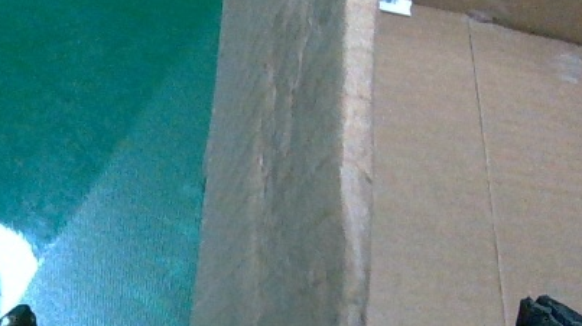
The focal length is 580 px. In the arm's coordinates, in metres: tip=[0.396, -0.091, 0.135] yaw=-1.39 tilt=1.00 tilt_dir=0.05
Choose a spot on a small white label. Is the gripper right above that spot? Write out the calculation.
Small white label: pixel (392, 5)
Where the gripper would land: (286, 323)
Error right in the picture ≈ 0.119 m
Error up in the picture ≈ 0.230 m
Picture right, in the arm's axes = (cos(yaw), sin(yaw)) = (cos(-1.39), sin(-1.39)) = (0.180, -0.984)
Picture up, in the arm's axes = (-sin(yaw), cos(yaw)) = (0.984, 0.180)
Move = error right × picture right + error up × picture up = 0.119 × (0.180, -0.984) + 0.230 × (0.984, 0.180) = (0.248, -0.076) m
New position = tip + move = (0.396, -0.091) + (0.248, -0.076) = (0.644, -0.167) m
Distance to move = √(0.248² + (-0.076)²) = 0.259 m
Lined up (within 0.02 m)? 0.259 ≥ 0.02, so no
